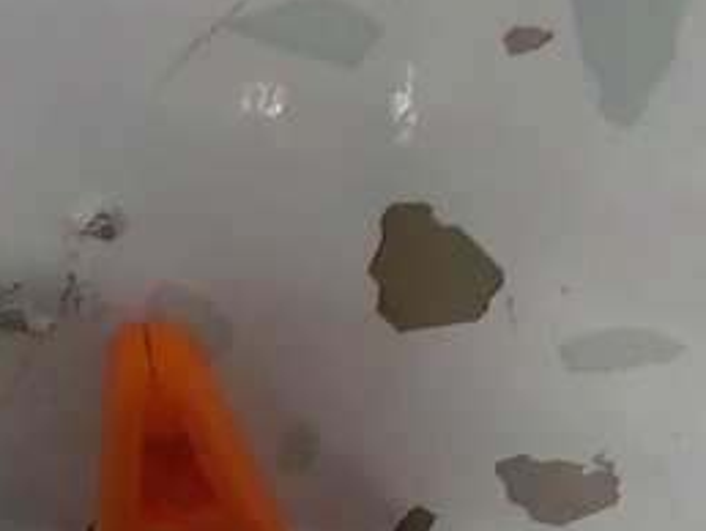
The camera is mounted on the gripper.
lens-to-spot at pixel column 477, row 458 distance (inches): 5.8
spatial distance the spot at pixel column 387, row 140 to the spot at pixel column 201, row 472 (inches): 1.7
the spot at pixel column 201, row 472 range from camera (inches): 5.0
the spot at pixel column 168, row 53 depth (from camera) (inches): 4.4
